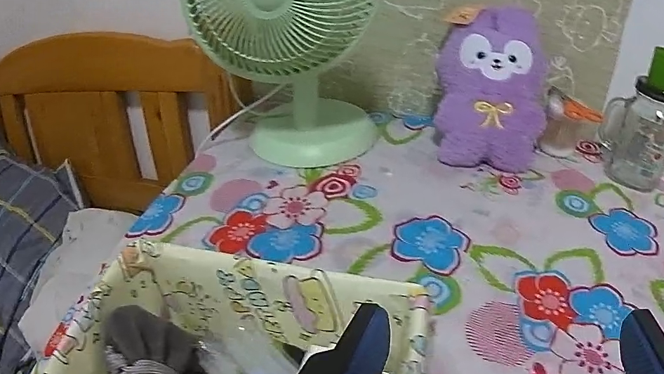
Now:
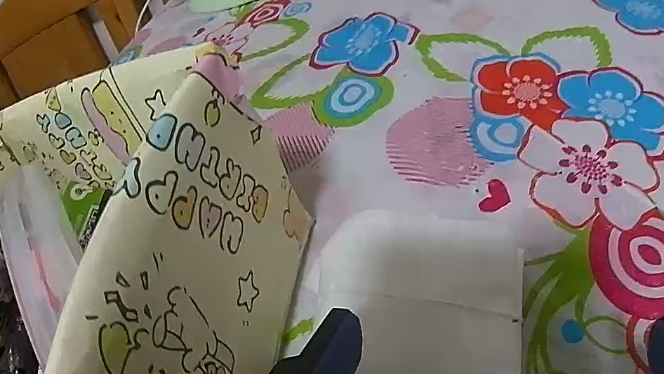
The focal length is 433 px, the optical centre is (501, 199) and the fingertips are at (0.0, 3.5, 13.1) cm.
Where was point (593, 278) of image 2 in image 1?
out of view
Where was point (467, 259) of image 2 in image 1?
out of view
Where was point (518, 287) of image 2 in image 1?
out of view
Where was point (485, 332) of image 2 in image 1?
out of view
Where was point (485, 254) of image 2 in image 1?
out of view
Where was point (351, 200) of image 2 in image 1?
[448, 369]
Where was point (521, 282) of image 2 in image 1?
out of view
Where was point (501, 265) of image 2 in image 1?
out of view
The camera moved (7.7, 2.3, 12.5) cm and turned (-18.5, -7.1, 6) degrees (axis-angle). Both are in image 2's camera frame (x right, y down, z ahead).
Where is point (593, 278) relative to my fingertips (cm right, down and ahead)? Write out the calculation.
In image 1: out of view, so can't triangulate
Estimated depth: about 16.8 cm
Right of the camera: about 3.7 cm
Down from the camera: about 3.2 cm
From the fingertips = (right, down, depth) - fingertips = (3.7, 3.2, 16.8) - (0.0, 3.5, 13.1) = (3.7, -0.3, 3.7) cm
Would closing now pinch that exact spot? no
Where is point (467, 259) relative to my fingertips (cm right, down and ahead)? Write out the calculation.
In image 1: out of view, so can't triangulate
Estimated depth: about 15.0 cm
Right of the camera = (x - centre x) * depth / focal length = (467 - 501) * 15.0 / 433 = -1.2 cm
Down from the camera = (y - centre y) * depth / focal length = (259 - 199) * 15.0 / 433 = 2.1 cm
From the fingertips = (right, down, depth) - fingertips = (-1.2, 2.1, 15.0) - (0.0, 3.5, 13.1) = (-1.2, -1.4, 1.9) cm
Would closing now pinch that exact spot? no
